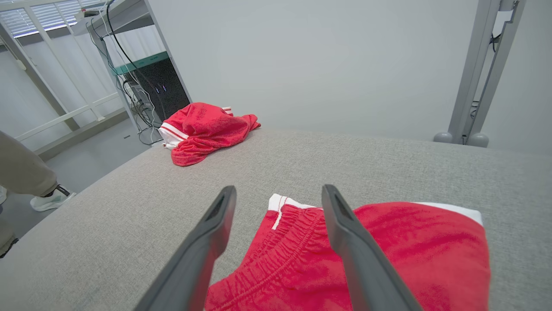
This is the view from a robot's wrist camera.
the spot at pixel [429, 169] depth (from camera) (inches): 9.7
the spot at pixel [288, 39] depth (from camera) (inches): 23.2
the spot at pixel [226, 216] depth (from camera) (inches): 3.4
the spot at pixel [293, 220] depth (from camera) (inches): 6.8
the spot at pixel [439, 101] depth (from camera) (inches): 19.1
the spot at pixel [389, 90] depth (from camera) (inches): 20.8
